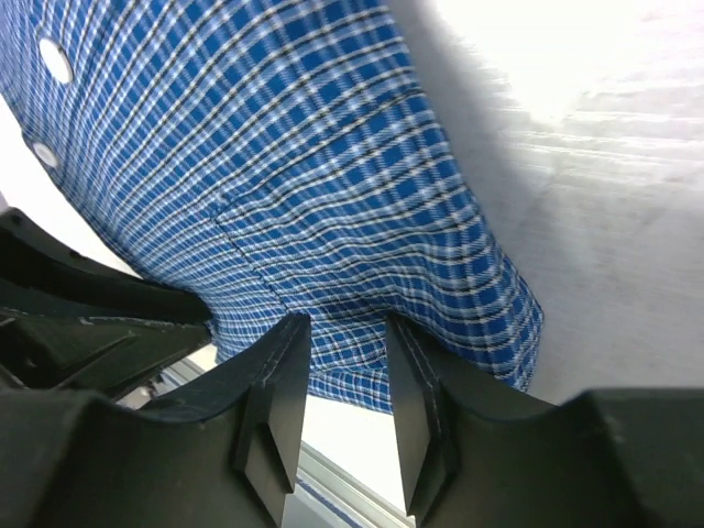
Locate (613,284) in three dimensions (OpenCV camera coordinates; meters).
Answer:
(0.059, 0.005, 0.096)

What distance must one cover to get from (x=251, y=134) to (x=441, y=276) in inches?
2.50

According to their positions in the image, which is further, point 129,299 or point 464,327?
point 129,299

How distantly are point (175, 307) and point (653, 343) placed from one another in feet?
0.671

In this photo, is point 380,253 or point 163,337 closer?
point 380,253

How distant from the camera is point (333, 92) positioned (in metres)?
0.097

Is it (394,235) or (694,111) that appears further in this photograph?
(394,235)

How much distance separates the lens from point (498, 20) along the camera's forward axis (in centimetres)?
8.6

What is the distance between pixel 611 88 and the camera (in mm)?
79

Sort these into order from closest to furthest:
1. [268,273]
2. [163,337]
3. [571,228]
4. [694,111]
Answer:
[694,111], [571,228], [268,273], [163,337]

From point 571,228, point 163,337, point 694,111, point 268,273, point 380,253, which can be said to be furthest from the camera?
point 163,337

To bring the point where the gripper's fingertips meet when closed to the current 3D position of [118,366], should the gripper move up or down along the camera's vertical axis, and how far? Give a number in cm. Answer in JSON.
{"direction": "down", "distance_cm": 3.4}

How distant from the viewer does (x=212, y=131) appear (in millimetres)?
125

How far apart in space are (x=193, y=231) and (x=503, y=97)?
12.3 centimetres

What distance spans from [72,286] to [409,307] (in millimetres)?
187

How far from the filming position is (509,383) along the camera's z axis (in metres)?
0.109

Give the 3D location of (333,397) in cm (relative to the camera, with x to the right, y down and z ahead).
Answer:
(-0.7, 5.8, 18.5)

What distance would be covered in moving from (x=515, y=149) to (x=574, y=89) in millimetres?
17

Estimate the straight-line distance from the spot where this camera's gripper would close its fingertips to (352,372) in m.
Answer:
0.031

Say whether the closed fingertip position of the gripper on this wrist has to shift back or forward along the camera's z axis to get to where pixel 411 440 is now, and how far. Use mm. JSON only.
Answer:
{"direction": "back", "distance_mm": 47}

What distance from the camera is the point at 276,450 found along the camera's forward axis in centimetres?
8.7

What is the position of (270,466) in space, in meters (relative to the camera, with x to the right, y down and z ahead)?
(-0.015, 0.039, 0.082)

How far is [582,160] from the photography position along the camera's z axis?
3.45 inches

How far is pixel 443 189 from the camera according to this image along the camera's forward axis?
98mm

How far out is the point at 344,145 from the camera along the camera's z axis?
4.05 inches

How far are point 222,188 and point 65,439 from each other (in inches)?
4.59

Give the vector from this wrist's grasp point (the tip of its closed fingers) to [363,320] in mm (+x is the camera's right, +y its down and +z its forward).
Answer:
(8, 1, 0)
